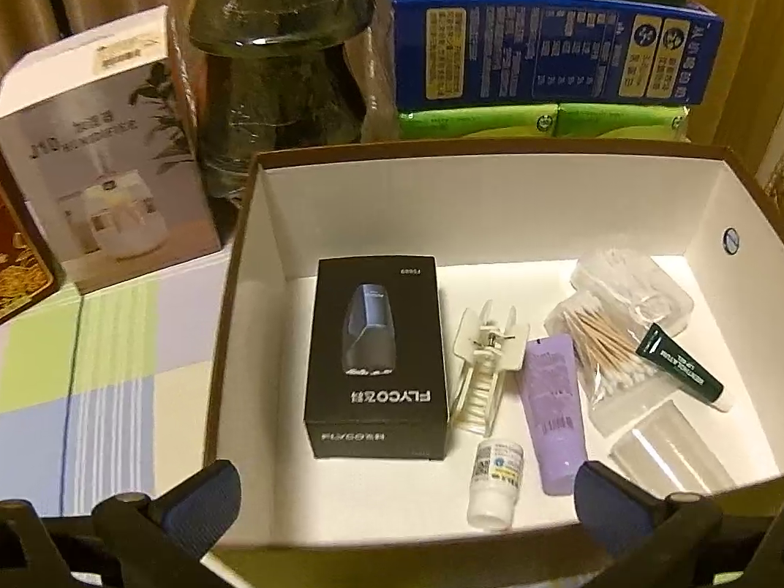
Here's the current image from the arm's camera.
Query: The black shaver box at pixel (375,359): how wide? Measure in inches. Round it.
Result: Around 3 in, I'd say.
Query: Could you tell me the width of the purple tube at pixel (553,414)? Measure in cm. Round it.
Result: 3 cm
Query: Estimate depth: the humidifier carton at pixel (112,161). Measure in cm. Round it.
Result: Approximately 33 cm.
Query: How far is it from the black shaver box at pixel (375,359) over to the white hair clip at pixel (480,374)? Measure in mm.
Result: Straight line: 75 mm.
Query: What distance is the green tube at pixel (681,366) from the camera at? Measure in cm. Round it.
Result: It's roughly 34 cm from the lens.
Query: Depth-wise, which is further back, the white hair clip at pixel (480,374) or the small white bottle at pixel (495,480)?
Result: My answer is the white hair clip.
